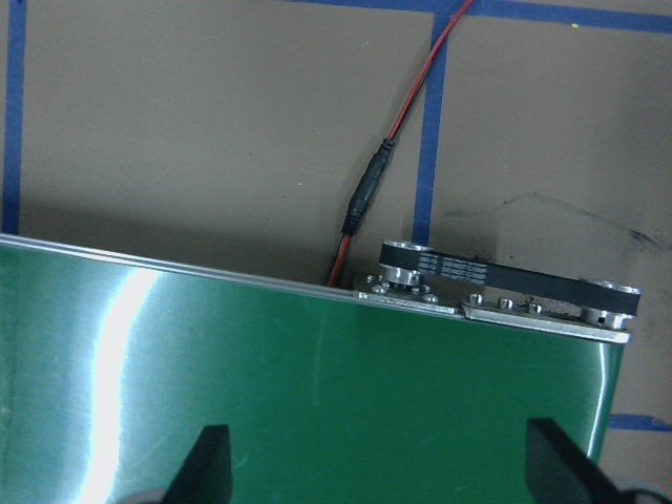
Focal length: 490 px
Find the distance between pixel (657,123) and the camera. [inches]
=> 11.1 in
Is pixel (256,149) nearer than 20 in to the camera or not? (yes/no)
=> yes
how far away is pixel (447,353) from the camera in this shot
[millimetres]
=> 224 mm
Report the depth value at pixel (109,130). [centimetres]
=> 28.0 cm
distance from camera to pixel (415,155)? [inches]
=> 11.1 in
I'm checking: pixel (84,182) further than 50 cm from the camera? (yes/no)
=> no
